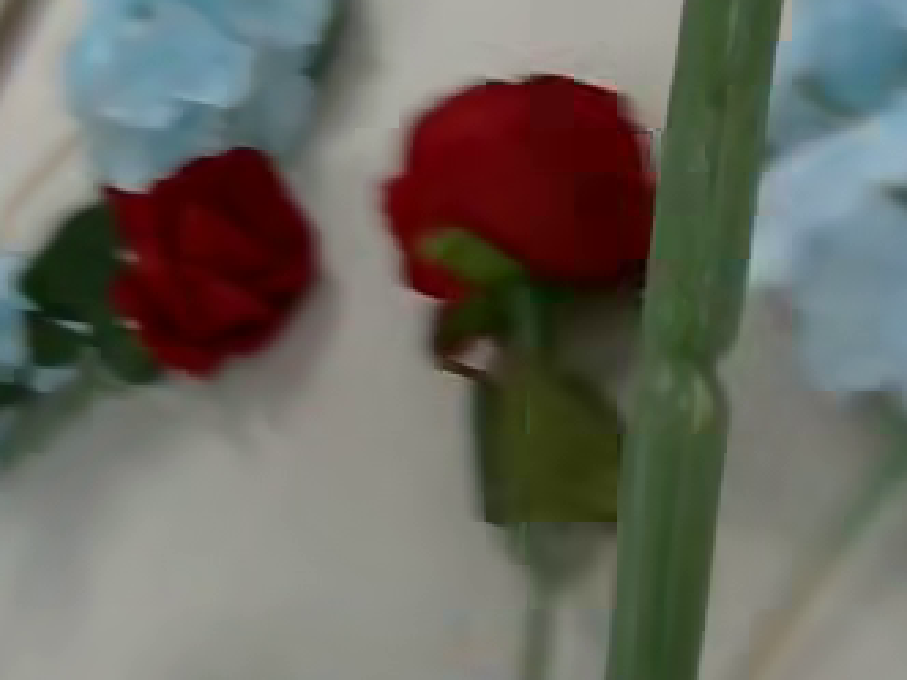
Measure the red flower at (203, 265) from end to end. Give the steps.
Actual size ≈ 7.8 cm
Endpoints: (117, 299), (308, 225)
Size in pixels = sqrt((308 - 117)^2 + (299 - 225)^2) = 205 px
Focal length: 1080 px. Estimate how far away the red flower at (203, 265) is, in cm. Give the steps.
Distance = focal length * actual size / size in pixels = 1080 * 7.8 / 205 = 41.1 cm
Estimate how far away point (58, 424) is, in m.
0.515
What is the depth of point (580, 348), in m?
0.343
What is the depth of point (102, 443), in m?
0.488
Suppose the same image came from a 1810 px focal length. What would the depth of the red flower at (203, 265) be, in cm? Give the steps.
Distance = focal length * actual size / size in pixels = 1810 * 7.8 / 205 = 68.9 cm
